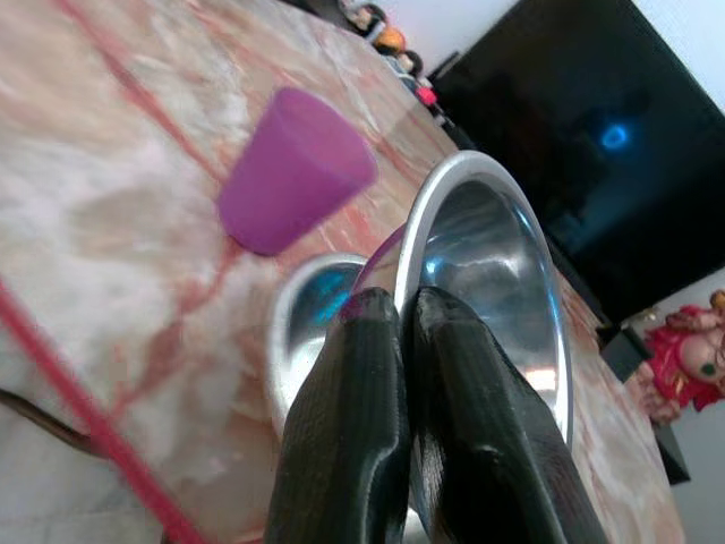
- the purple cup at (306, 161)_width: 6 centimetres
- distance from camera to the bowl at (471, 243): 18 centimetres
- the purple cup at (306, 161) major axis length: 10 centimetres
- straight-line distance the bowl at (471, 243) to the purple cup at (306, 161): 10 centimetres
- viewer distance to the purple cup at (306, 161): 23 centimetres
